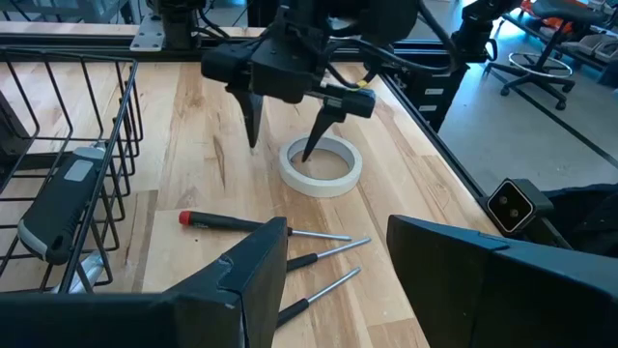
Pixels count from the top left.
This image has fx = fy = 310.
Is the knife seen at <59, 187> within 20 inches of the gripper fingertips along a straight line? yes
To get to the tape roll seen at <321, 165>, which way along the depth axis does the knife seen at <59, 187> move, closer to the camera or farther from it? farther
To reach the tape roll seen at <321, 165>, which way would the knife seen at <59, 187> need to slide across the image, right or left? right
